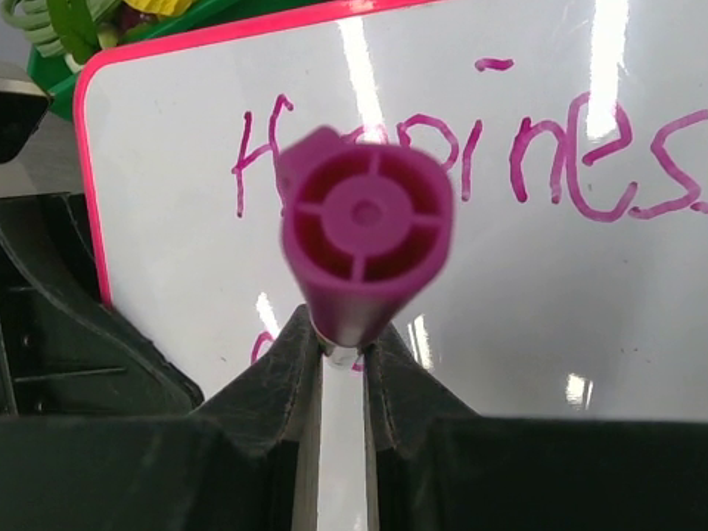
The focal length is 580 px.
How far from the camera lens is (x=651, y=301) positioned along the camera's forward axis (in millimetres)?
149

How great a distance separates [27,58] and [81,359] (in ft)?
1.861

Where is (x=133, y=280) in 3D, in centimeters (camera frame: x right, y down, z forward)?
(-9.6, 0.7, 25.2)

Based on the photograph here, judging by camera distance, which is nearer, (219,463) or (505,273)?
(219,463)

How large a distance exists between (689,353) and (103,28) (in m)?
0.502

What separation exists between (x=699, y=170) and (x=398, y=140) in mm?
81

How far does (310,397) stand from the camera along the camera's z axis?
9.4 centimetres

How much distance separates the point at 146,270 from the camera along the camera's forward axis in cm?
24.7

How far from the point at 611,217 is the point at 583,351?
3.9 centimetres

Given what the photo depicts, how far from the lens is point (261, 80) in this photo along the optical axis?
0.645ft

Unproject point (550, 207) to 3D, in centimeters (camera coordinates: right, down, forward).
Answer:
(5.4, -1.6, 15.7)

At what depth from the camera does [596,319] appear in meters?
0.158

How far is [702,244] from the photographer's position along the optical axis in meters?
0.140

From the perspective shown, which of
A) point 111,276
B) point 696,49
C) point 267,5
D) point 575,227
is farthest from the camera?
point 267,5

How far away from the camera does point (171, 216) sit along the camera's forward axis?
9.15 inches

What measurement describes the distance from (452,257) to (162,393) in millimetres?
142

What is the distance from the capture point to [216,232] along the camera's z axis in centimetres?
22.3

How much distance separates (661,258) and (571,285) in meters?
0.024

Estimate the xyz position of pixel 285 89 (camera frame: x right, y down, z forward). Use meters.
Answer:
(-0.023, -0.059, 0.193)

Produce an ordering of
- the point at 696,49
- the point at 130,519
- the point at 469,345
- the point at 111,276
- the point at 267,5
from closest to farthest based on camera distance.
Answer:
the point at 130,519 → the point at 696,49 → the point at 469,345 → the point at 111,276 → the point at 267,5

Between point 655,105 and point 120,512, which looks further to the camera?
point 655,105

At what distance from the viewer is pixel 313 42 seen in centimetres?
18.3

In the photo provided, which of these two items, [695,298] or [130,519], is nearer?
[130,519]
